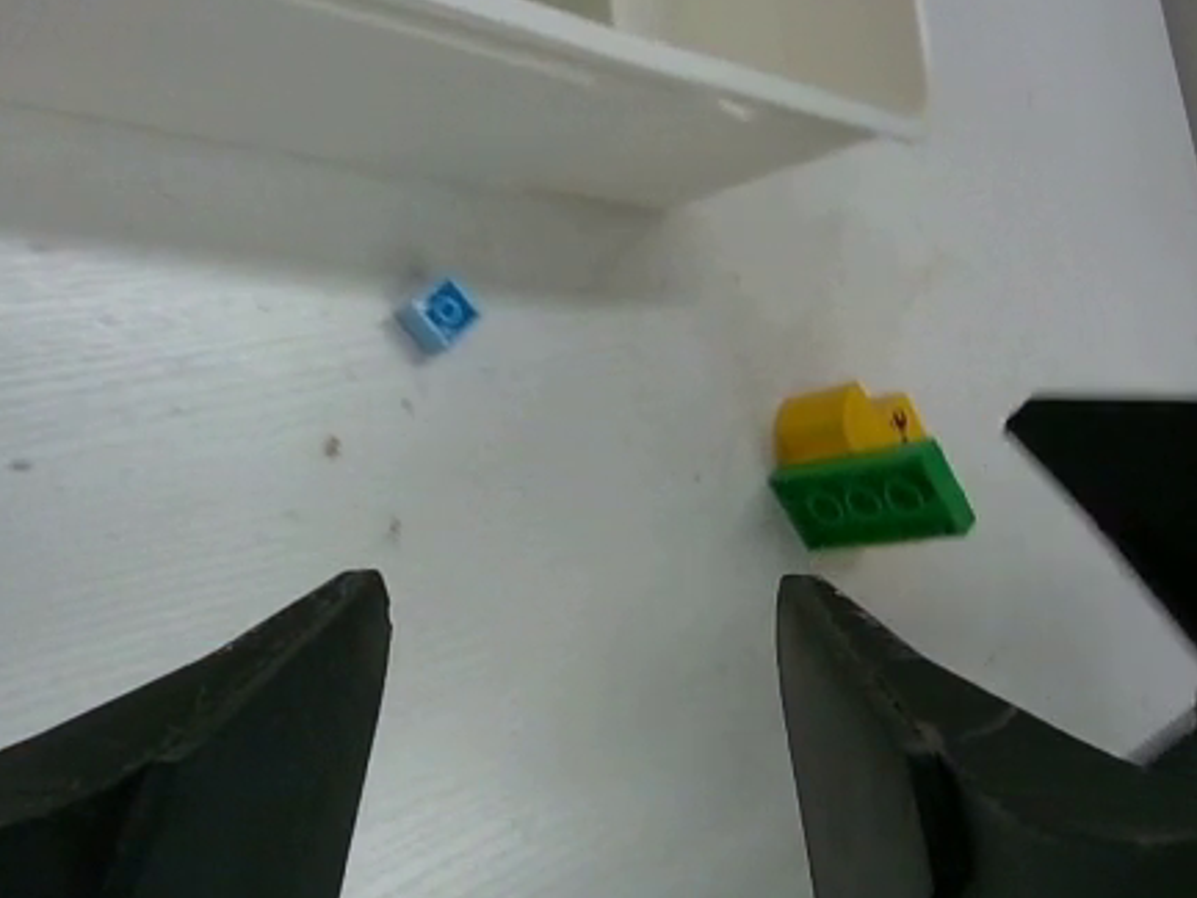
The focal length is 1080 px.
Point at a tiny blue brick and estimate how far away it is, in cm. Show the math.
Location: (440, 313)
Endpoints: (413, 335), (468, 294)
Size in the image = √((468 - 413)² + (335 - 294)²) = 69 px
Physical size ≈ 1.9 cm
Depth = focal length · physical size / size in the image = 1080 · 1.9 / 69 = 29.7 cm
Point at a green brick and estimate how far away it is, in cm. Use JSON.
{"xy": [899, 493], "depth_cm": 33.9}
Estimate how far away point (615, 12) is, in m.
0.26
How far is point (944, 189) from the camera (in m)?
0.46
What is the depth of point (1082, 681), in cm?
47.7
